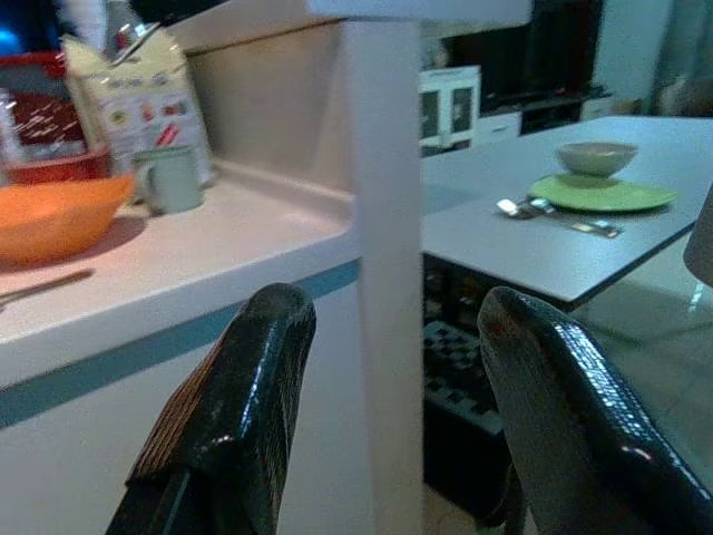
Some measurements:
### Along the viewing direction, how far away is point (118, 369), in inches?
13.3 in

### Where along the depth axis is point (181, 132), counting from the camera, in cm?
62.0 cm

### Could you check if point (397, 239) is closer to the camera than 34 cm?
nope

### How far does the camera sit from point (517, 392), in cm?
8.4 cm

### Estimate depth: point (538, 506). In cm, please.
7.8 cm

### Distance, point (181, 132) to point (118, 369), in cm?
39.1 cm

